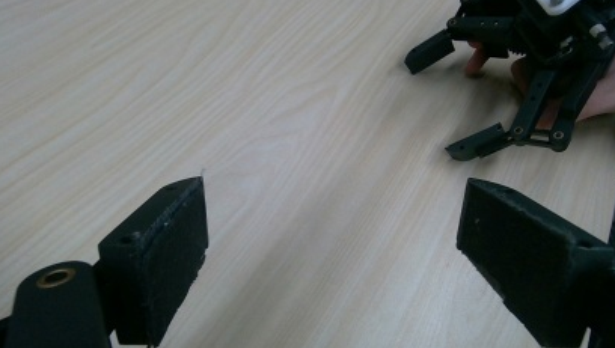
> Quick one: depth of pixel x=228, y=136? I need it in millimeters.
~247 mm.
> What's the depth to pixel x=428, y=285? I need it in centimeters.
~21.1 cm.
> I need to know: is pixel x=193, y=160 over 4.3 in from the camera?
Yes.
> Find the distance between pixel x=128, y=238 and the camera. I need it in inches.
~2.6 in.
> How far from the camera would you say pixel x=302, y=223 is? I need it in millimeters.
~221 mm.
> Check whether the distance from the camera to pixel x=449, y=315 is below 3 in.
No.
